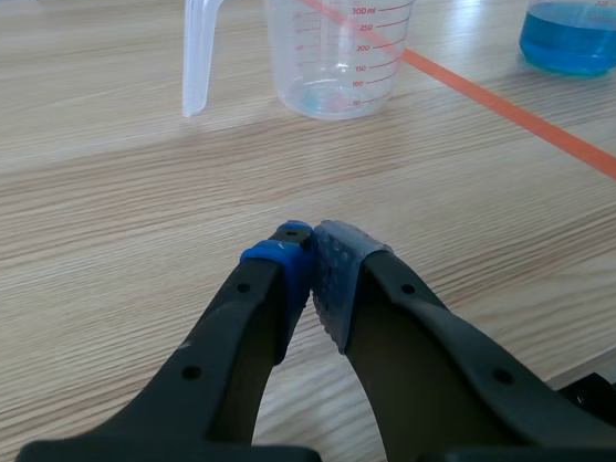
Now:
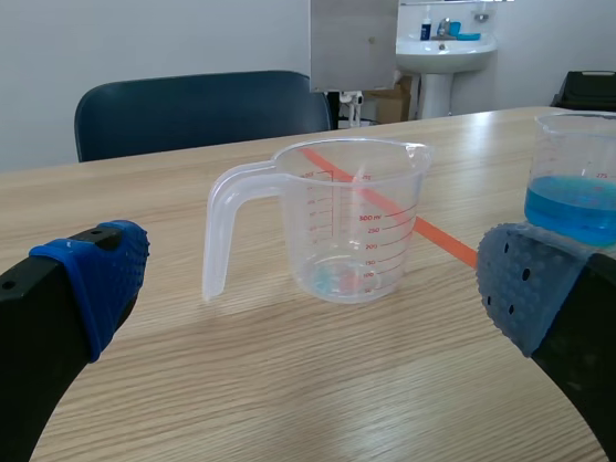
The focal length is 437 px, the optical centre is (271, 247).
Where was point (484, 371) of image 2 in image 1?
[468, 175]
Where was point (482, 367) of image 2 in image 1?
[466, 172]
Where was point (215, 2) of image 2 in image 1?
out of view
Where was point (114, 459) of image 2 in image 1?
[105, 245]
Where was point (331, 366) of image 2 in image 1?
[318, 171]
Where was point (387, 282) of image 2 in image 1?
[376, 98]
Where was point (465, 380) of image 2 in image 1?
[448, 182]
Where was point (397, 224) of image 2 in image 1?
[391, 24]
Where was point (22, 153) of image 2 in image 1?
out of view
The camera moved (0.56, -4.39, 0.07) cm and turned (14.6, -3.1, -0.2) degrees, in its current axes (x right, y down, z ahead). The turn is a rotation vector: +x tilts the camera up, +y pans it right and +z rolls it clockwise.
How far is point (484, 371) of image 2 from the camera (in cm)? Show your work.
In image 1: (468, 175)
Lens distortion: small
Without the rotation = (468, 175) rotated by (-14.6, 3.1, 0.2) degrees = (495, 287)
Parallax in y = 287 - 371 = -84 px
Pixels from centre = 287 - 247 = 40 px
Depth = (focal length · move down - pixels from centre · move ahead) / parallax = (437 · (-4.39) - 40 · 0.07) / (-84) = (-1918.43 - 2.8) / (-84) = -1921.23 / (-84) = 22.9 cm
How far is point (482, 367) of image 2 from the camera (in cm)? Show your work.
In image 1: (466, 172)
Lens distortion: small
Without the rotation = (466, 172) rotated by (-14.6, 3.1, 0.2) degrees = (493, 284)
Parallax in y = 284 - 367 = -83 px
Pixels from centre = 284 - 247 = 37 px
Depth = (focal length · move down - pixels from centre · move ahead) / parallax = (437 · (-4.39) - 37 · 0.07) / (-83) = (-1918.43 - 2.59) / (-83) = -1921.02 / (-83) = 23.1 cm
